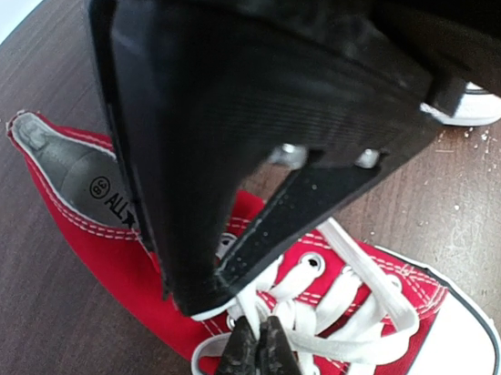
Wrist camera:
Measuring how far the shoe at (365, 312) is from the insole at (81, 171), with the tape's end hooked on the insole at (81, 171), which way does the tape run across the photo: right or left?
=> right
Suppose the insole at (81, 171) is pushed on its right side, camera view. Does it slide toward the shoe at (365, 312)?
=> no
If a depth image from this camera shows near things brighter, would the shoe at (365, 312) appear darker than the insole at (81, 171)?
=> no
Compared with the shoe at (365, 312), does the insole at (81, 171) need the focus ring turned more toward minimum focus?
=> no
